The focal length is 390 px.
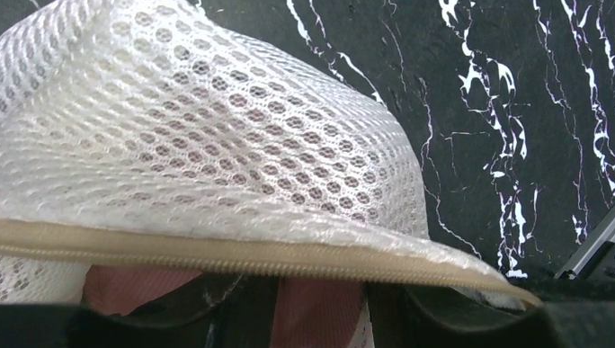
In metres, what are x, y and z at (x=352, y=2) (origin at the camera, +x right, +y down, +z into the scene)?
(0.024, -0.090, 0.207)

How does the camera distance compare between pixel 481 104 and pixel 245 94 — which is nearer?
pixel 245 94

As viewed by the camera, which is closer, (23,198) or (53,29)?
(23,198)

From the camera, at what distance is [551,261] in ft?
1.084

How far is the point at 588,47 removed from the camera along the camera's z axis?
0.315 meters

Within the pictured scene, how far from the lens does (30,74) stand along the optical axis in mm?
108

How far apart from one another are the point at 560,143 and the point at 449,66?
5.72 inches

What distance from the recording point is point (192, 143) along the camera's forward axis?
9.5 centimetres

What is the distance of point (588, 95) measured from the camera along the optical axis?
32.5 cm

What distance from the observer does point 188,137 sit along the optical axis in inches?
3.75

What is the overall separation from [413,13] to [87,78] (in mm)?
185

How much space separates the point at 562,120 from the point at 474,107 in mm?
110

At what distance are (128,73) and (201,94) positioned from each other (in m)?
0.020

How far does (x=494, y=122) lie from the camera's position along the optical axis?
0.272 metres

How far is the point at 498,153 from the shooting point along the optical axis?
0.910 feet

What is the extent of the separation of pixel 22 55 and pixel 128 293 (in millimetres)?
77

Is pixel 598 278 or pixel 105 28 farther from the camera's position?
pixel 598 278

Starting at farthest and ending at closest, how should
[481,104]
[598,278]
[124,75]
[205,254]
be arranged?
[598,278] → [481,104] → [124,75] → [205,254]

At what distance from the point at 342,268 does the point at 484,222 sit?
0.238m

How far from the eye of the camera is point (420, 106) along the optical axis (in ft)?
0.779

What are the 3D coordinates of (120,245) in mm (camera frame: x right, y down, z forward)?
(-36, 14, 76)

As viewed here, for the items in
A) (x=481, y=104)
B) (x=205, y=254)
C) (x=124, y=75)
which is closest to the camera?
(x=205, y=254)

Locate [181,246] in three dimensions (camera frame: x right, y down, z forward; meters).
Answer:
(-0.024, 0.014, 0.076)
